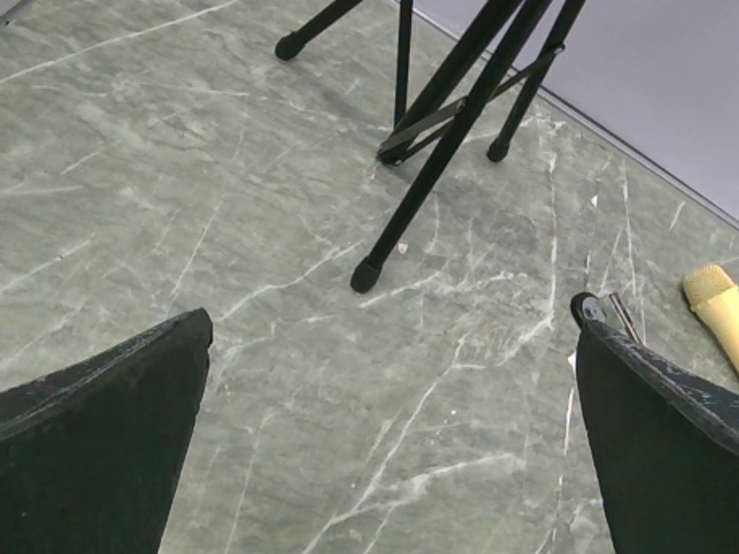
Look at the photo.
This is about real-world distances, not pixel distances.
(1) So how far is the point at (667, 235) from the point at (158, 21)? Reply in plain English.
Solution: Close to 54.3 centimeters.
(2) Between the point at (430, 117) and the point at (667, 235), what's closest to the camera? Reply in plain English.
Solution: It's the point at (430, 117).
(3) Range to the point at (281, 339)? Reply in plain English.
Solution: The depth is 43.1 centimeters.
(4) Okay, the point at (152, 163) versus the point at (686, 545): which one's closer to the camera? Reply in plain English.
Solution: The nearer one is the point at (686, 545).
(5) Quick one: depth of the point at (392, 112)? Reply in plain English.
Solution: About 57.2 centimeters from the camera.
